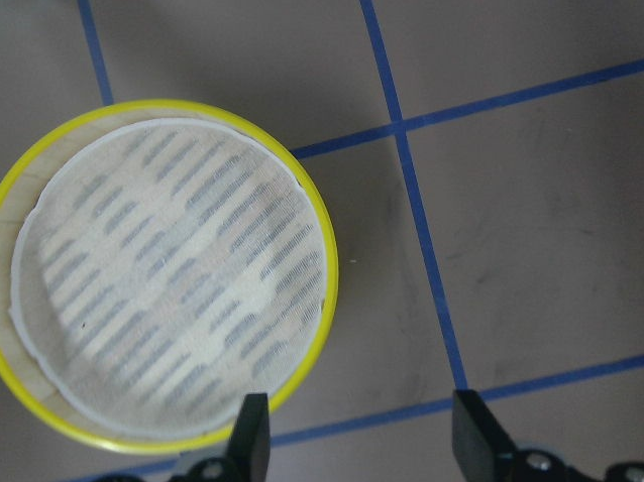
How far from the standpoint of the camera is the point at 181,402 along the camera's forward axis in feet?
1.034

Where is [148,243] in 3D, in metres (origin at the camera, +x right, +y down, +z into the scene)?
(-0.117, 0.002, 0.316)

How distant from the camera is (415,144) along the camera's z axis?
39.4 cm

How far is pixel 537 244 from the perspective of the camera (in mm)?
386

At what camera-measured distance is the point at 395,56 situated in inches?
15.57

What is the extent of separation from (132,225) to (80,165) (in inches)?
2.03

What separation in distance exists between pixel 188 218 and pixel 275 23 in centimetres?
20.0

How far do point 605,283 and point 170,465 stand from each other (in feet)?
1.313

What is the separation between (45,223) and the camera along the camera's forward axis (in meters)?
0.315

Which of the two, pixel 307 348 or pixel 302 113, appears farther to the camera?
pixel 302 113

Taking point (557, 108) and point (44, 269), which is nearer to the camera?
point (44, 269)

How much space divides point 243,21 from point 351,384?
327 mm

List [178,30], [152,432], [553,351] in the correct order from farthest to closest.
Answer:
1. [178,30]
2. [553,351]
3. [152,432]

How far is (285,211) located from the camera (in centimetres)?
31.2

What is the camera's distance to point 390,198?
39.5cm

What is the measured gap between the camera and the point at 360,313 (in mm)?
396

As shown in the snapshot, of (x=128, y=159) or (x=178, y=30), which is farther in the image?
(x=178, y=30)

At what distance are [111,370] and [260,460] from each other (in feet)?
0.742

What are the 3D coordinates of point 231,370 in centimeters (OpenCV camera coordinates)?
(-6.1, 8.7, 31.5)

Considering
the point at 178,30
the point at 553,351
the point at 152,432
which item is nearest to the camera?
the point at 152,432

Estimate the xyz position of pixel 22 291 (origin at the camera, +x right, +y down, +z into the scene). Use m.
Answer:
(-0.199, 0.034, 0.312)

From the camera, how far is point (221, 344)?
12.41 inches

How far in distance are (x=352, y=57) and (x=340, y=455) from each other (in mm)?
339
